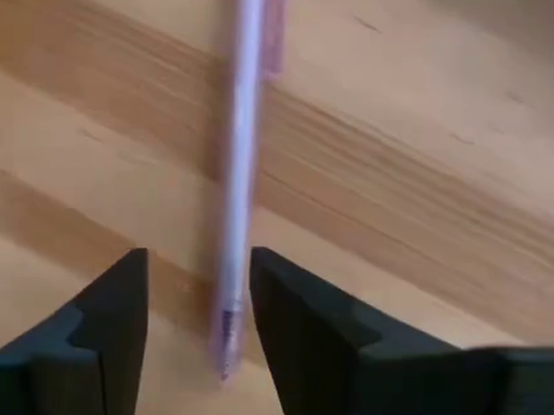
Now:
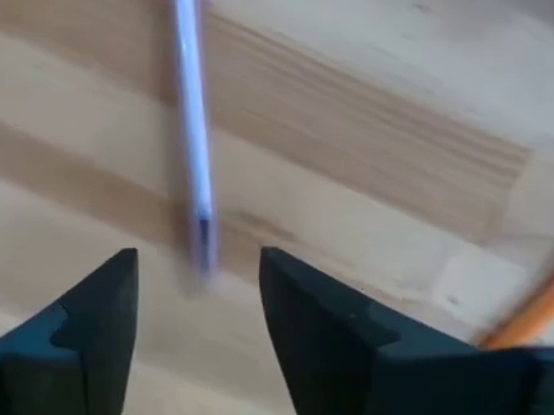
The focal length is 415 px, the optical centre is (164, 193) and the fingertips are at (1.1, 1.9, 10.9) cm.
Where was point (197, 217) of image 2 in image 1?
[221, 307]
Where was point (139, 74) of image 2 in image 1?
[185, 146]
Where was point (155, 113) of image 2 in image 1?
[195, 187]
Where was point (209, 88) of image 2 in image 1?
[259, 164]
